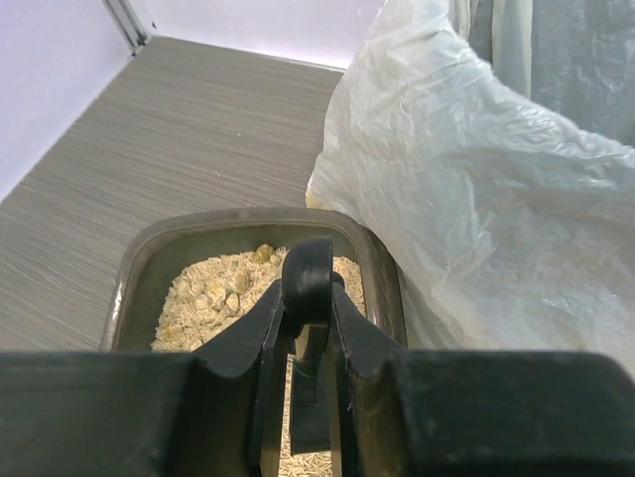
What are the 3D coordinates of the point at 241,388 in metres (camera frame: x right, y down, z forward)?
(-0.009, 0.018, 0.048)

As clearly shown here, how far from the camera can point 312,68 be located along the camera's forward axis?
57.9 centimetres

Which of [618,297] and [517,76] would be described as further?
[517,76]

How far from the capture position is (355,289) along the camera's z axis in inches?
15.08

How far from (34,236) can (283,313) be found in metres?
0.523

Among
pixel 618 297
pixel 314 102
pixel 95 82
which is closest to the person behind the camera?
pixel 618 297

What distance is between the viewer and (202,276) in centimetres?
41.0

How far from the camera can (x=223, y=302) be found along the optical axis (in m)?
0.386

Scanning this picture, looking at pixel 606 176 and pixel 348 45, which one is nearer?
pixel 606 176

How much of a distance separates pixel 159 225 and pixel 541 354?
13.49 inches

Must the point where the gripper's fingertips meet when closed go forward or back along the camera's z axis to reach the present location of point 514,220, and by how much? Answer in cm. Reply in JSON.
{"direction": "forward", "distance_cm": 2.8}

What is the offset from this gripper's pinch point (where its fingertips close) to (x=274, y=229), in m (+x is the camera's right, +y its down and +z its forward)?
(-0.034, -0.031, 0.225)

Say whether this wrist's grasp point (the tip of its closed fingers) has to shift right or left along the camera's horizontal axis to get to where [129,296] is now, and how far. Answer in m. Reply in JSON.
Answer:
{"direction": "left", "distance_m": 0.158}

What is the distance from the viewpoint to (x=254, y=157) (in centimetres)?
51.1

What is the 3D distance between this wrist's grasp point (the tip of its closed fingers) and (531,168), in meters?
0.099

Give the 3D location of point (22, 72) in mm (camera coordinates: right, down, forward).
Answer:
(-424, -250, 564)

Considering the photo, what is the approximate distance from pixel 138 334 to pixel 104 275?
0.419 ft

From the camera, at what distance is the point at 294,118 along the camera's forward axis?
0.535 meters

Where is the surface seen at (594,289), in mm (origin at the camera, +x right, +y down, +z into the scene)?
(144, 24, 196)

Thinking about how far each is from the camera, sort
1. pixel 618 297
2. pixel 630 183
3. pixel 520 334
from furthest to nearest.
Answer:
pixel 520 334, pixel 618 297, pixel 630 183

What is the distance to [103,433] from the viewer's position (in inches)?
1.18

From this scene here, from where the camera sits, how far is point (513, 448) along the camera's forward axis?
1.16 inches

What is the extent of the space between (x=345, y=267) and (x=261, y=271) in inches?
3.40

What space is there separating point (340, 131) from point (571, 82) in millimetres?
169

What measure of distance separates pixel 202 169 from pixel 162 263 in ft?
0.550

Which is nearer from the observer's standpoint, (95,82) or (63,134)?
(63,134)

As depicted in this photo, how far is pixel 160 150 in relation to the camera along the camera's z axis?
0.540 metres
